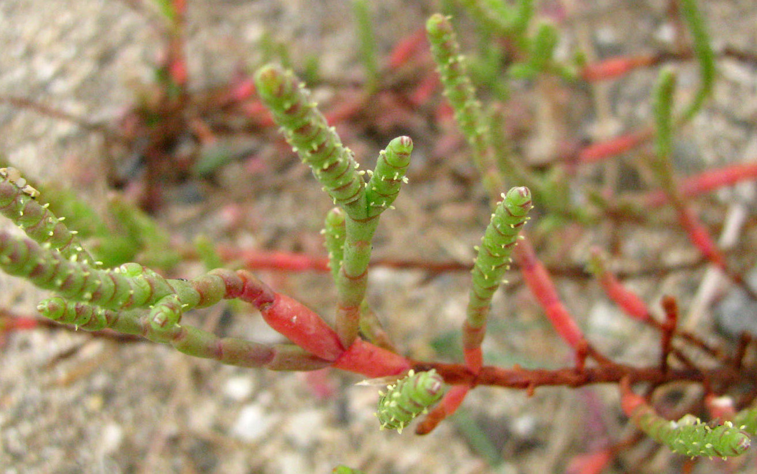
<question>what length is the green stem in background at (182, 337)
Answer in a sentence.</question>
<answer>The length of the green stem in background at (182, 337) is about 1.7 inches.</answer>
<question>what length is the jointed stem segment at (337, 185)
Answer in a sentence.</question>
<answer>The length of the jointed stem segment at (337, 185) is about 1.4 inches.</answer>
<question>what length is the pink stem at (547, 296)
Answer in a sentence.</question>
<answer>The length of the pink stem at (547, 296) is about 0.9 inches.</answer>
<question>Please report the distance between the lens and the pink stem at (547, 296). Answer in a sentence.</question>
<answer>From the viewpoint of this photo, the pink stem at (547, 296) is 7.4 inches away.</answer>
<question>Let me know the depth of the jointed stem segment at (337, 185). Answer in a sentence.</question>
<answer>The jointed stem segment at (337, 185) has a depth from the camera of 5.0 inches.</answer>
